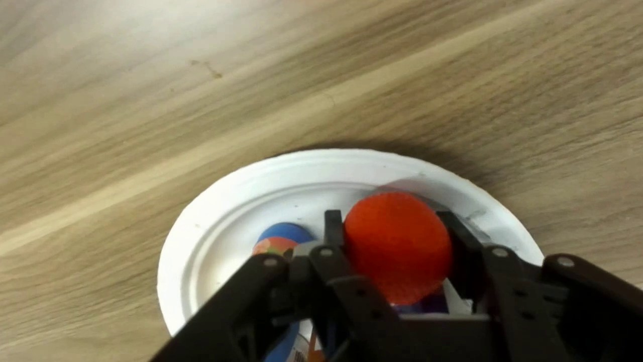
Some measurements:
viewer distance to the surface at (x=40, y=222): 225 millimetres
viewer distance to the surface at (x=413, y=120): 173 millimetres
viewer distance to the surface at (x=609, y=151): 169 millimetres
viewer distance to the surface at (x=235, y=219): 196 millimetres
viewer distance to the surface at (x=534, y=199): 183 millimetres
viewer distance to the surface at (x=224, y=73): 173 millimetres
